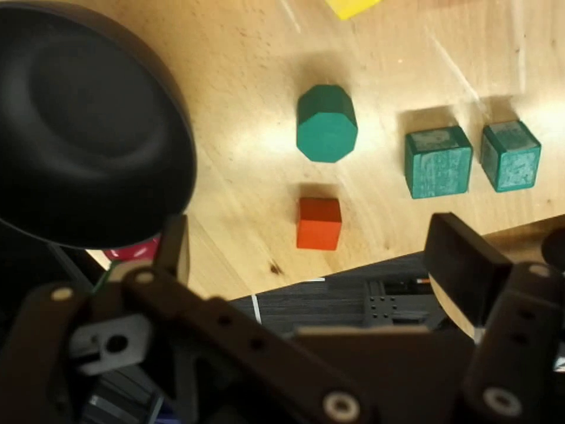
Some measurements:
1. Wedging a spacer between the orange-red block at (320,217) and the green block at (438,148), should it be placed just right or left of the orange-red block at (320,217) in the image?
Right.
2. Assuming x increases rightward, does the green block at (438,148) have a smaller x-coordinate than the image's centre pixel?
No.
